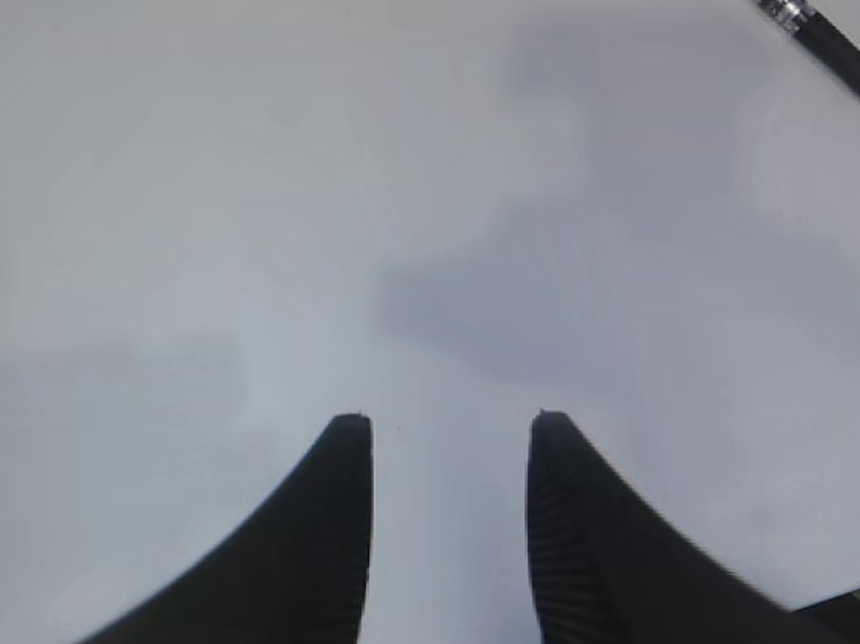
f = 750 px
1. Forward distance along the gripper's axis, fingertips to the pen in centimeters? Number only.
20.7
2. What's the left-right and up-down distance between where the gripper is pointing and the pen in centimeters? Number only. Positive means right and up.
[+13.4, +5.8]
